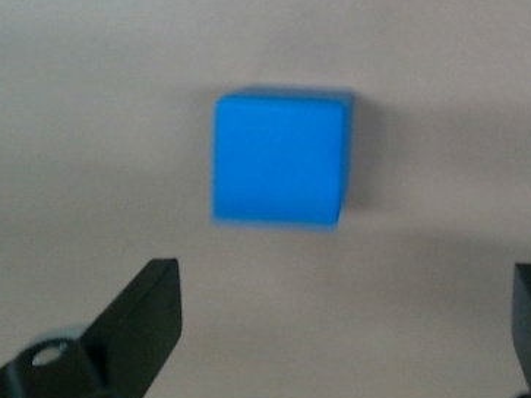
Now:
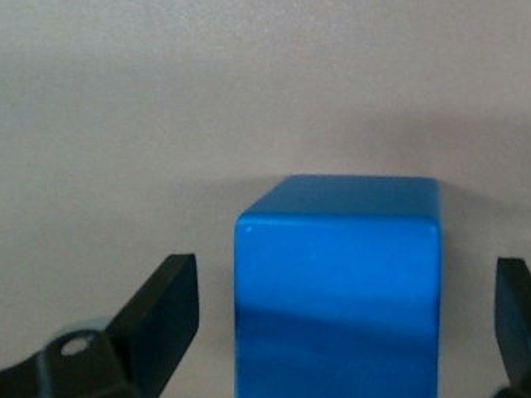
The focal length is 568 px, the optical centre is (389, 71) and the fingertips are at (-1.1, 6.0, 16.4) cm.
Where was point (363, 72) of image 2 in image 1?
[305, 15]
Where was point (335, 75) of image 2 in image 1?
[285, 16]
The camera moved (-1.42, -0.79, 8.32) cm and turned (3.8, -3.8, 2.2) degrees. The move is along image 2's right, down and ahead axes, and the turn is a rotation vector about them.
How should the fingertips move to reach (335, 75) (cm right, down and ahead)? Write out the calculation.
Same point in image 1: (285, 16)
Lens distortion: small
Corrected for the turn = (285, 16) rotated by (-3.8, 3.8, -2.2) degrees = (323, 57)
Parallax in y = 57 − 75 = -18 px
Pixels from centre = 57 − 71 = -14 px
Depth = (focal length × move down − pixels from centre × move ahead) ÷ parallax = (568 × (-0.79) − (-14) × 8.32) ÷ (-18) = (-448.72 − (-116.48)) ÷ (-18) = -332.24 ÷ (-18) = 18.5 cm
Right of the camera = (x − centre x) × depth ÷ focal length = (335 − 389) × 18.5 ÷ 568 = -1.8 cm
Down from the camera = (y − centre y) × depth ÷ focal length = (75 − 71) × 18.5 ÷ 568 = 0.1 cm
From the fingertips = (right, down, depth) − fingertips = (-1.8, 0.1, 18.5) − (-1.1, 6.0, 16.4) = (-0.7, -5.9, 2.1) cm
Is that point where the fingertips would close? no
